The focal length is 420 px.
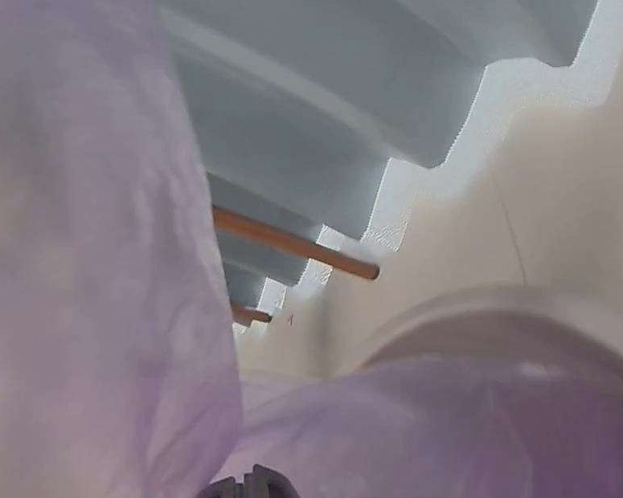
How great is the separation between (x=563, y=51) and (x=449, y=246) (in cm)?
26.0

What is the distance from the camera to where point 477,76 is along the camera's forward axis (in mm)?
497

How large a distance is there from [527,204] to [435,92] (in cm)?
17.2

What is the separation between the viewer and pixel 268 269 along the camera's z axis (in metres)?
0.777

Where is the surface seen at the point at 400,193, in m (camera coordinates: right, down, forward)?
(0.137, -0.086, 0.638)

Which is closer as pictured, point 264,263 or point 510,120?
point 510,120

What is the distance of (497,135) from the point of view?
492 mm

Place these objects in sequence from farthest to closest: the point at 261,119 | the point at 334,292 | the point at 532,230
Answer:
the point at 334,292 > the point at 261,119 > the point at 532,230

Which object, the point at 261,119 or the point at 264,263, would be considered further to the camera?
the point at 264,263

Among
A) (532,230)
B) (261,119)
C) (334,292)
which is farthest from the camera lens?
(334,292)

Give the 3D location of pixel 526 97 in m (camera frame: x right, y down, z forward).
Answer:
(0.261, -0.181, 0.466)

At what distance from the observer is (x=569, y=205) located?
14.89 inches

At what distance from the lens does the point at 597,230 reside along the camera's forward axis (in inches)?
13.54

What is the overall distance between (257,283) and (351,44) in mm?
559

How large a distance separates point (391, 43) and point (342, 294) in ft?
1.281

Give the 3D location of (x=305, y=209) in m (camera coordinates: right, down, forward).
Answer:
(-0.009, -0.056, 0.590)

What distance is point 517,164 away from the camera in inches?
17.81

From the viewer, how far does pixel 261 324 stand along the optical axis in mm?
926

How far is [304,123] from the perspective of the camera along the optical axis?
1.864 ft

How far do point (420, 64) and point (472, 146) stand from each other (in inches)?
5.16

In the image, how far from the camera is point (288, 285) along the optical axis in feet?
2.681

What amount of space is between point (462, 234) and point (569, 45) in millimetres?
246
